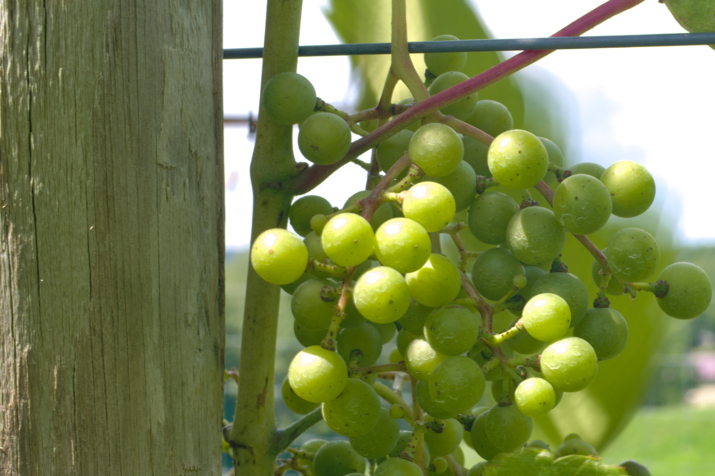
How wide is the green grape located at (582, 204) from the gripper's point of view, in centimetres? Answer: I'd say 1.4 cm.
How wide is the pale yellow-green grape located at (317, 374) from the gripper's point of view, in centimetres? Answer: I'd say 1.4 cm.
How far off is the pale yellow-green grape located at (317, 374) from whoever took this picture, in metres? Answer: It's roughly 0.166 m from the lens.
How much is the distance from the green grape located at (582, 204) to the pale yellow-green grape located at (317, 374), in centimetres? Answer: 7.4 cm
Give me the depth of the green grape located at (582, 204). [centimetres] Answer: Around 17.1 cm.
